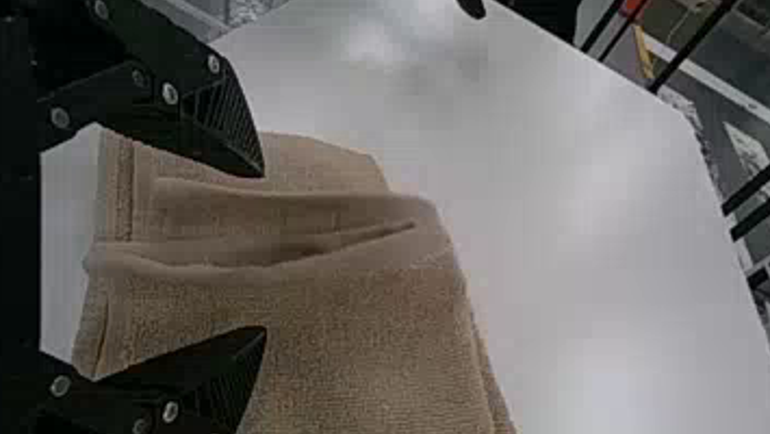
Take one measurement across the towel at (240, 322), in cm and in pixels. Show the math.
Actual size ≈ 20.2 cm
Edges: (83, 322), (473, 322)
Size in pixels = 473 - 83 = 390 px
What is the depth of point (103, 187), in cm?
26.0
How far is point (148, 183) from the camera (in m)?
0.266
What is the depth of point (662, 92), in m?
3.841
